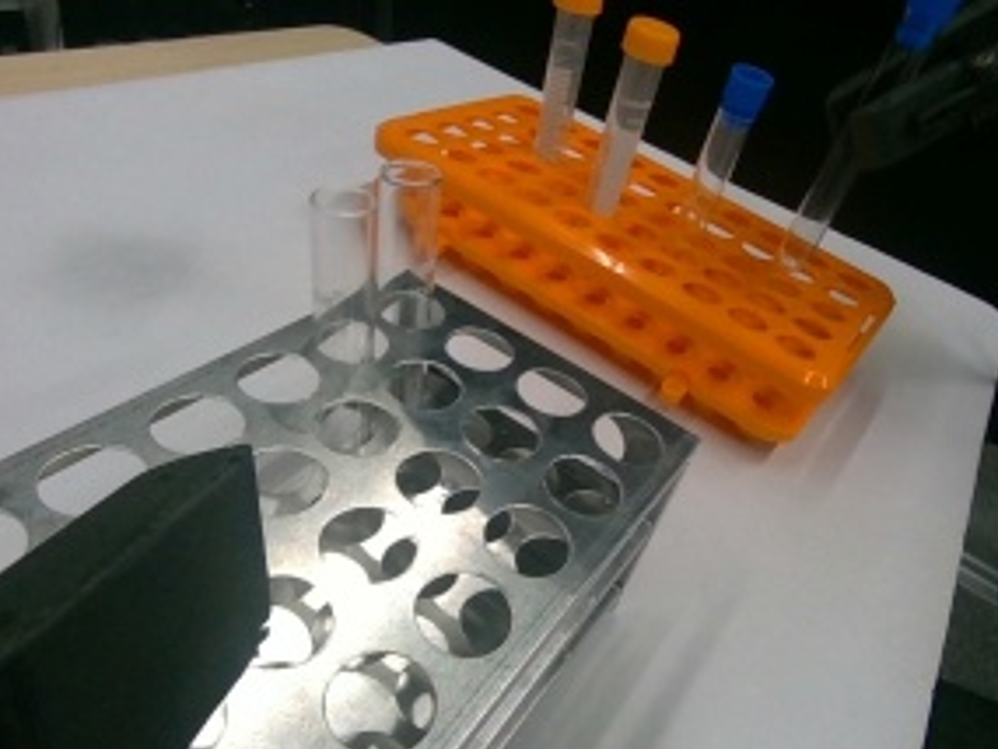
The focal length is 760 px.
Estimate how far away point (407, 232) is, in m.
0.19
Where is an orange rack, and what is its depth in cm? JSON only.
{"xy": [747, 334], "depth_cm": 30.1}
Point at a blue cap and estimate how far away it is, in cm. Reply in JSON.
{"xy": [747, 89], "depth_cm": 27.9}
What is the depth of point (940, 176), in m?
1.07
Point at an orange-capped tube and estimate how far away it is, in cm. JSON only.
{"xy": [649, 43], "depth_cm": 29.4}
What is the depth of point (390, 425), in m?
0.17
